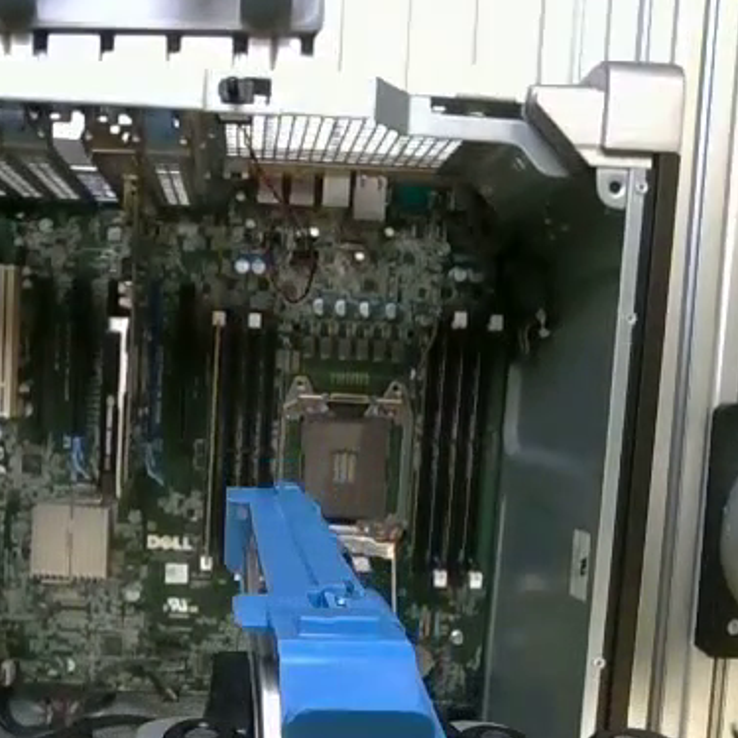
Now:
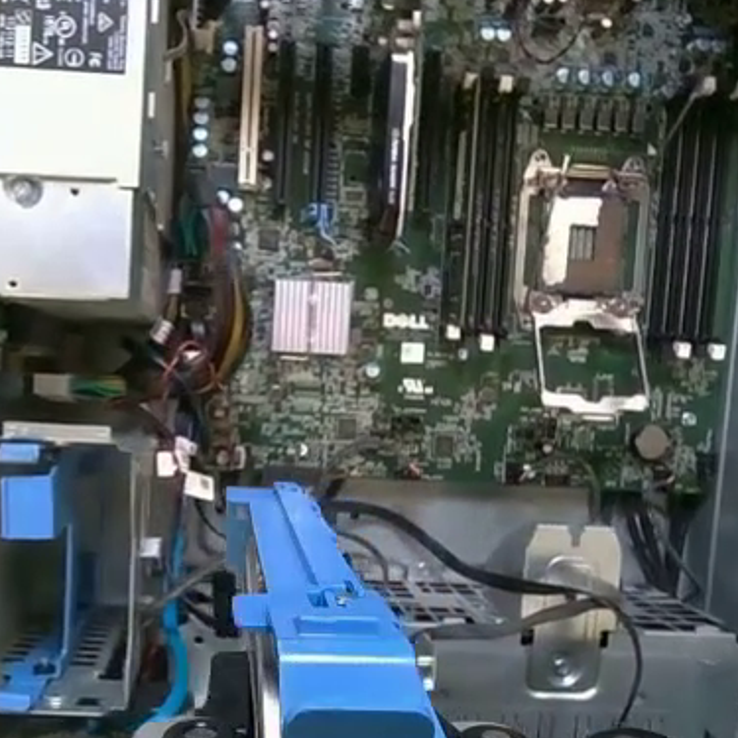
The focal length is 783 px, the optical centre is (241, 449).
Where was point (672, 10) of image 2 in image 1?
[432, 238]
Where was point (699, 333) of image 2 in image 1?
[464, 557]
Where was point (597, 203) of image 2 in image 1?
[359, 428]
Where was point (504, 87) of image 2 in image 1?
[253, 324]
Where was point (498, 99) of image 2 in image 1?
[254, 332]
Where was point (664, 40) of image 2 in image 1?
[425, 267]
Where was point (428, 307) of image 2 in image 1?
[190, 530]
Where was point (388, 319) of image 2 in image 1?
[152, 541]
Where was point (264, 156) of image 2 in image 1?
[21, 388]
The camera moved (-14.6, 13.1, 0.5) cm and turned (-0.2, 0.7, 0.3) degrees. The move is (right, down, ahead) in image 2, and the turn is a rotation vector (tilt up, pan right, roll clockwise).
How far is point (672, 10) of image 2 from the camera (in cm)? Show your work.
Same point in image 1: (432, 238)
Lens distortion: too large to triangulate
Estimated depth: about 45.0 cm
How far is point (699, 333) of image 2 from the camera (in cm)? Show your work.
Same point in image 1: (464, 557)
Lens distortion: small
With the camera's turn undone = (464, 557) rotated by (0.2, -0.7, -0.3) degrees = (454, 553)
Shift in x = 454 - 699 = -245 px
Pixels from centre = 454 - 241 = 213 px
Depth = (focal length * move right - pixels from centre * move ahead) / shift = (783 * (-14.6) - 213 * 0.5) / (-245) = (-11431.8 - 106.5) / (-245) = -11538.3 / (-245) = 47.1 cm
